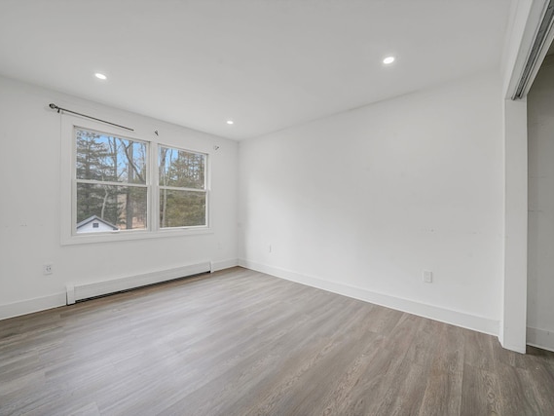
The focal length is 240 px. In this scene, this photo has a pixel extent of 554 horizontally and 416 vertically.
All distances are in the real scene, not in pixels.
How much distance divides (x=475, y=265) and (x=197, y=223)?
13.3 ft

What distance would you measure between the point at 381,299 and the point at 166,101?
12.3ft

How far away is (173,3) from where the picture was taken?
5.32 ft

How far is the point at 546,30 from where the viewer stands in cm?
126

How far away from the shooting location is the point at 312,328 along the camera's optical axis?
2.38 metres

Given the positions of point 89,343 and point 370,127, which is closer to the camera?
point 89,343

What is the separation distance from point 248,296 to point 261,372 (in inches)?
59.7

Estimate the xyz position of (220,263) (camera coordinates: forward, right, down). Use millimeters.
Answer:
(4633, -1081, 1072)

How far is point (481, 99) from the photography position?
229cm

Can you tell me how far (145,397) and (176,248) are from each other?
8.85 feet

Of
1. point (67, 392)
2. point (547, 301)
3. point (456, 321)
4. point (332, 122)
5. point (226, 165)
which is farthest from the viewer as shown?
point (226, 165)

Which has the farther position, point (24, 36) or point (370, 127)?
point (370, 127)

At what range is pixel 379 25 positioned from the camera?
1.75m

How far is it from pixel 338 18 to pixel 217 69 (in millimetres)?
1239

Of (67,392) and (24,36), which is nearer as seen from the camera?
(67,392)

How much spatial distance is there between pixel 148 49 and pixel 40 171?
80.0 inches

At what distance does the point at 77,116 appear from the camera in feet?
10.1

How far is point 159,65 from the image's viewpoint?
7.67 ft

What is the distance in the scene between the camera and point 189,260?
165 inches

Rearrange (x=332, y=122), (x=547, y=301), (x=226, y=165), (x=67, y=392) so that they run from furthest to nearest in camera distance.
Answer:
(x=226, y=165) > (x=332, y=122) > (x=547, y=301) > (x=67, y=392)

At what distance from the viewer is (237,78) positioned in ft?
8.31

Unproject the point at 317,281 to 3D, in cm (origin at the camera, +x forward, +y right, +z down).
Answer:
(359, 63, 111)

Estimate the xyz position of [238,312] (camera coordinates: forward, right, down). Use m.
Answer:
(2.75, -0.44, 1.20)
